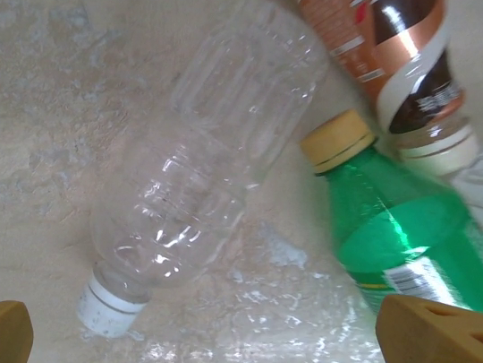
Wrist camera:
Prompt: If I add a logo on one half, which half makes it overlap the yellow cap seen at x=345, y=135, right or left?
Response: right

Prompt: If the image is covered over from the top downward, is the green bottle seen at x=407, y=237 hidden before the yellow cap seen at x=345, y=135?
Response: no

